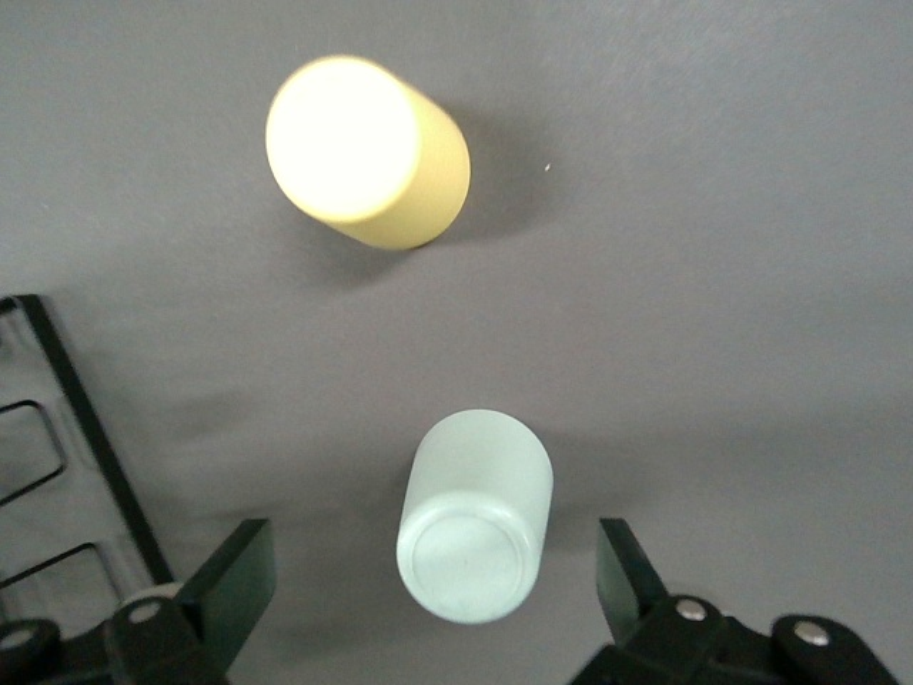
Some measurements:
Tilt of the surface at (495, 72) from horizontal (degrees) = 0
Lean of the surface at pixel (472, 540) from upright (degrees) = 88
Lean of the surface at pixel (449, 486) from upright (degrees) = 6
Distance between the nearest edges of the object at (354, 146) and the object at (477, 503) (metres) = 0.085
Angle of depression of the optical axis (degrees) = 79
